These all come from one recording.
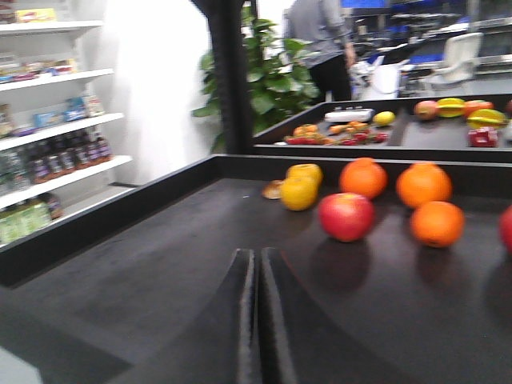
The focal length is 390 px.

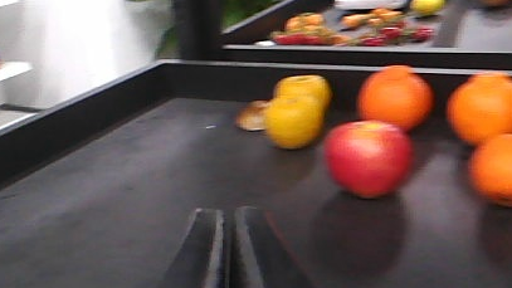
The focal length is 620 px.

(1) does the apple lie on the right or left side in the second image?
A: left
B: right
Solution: B
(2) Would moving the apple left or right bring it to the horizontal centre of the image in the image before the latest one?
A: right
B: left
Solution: B
